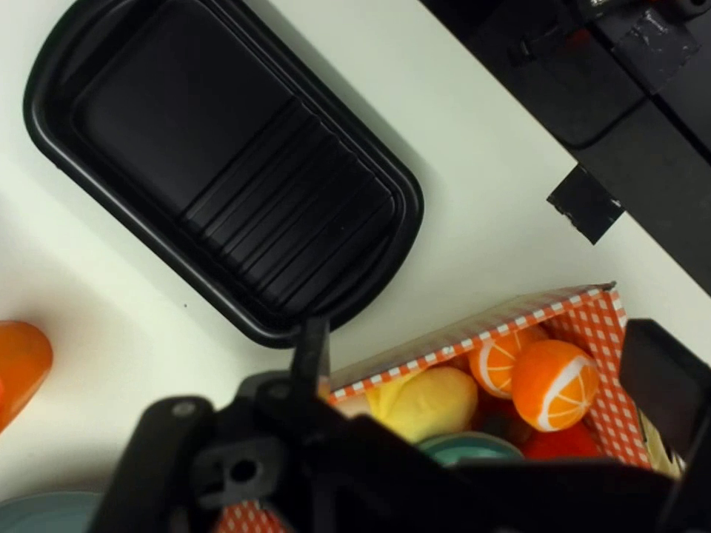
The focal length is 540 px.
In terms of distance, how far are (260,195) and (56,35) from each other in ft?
0.51

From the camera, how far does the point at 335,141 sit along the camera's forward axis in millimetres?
376

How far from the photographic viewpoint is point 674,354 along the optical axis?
13.1cm

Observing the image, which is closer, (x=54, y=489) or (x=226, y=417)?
(x=226, y=417)

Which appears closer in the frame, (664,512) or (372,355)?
(664,512)

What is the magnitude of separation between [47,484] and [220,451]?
0.38m

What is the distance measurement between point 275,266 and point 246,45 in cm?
15.0

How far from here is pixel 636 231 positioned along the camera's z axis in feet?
1.29

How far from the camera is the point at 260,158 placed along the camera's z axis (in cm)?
37.6

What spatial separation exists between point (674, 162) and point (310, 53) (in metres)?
1.16

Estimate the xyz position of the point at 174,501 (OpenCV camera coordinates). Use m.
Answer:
(-0.028, 0.037, 0.086)

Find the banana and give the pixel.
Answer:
[378, 397]

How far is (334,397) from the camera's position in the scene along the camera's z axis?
0.30m

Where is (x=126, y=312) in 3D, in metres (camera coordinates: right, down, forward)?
(-0.163, 0.033, 0.390)

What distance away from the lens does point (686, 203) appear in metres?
1.25

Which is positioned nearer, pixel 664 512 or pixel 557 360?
pixel 664 512

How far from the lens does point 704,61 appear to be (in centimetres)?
40.3

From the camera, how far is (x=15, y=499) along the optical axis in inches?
14.51
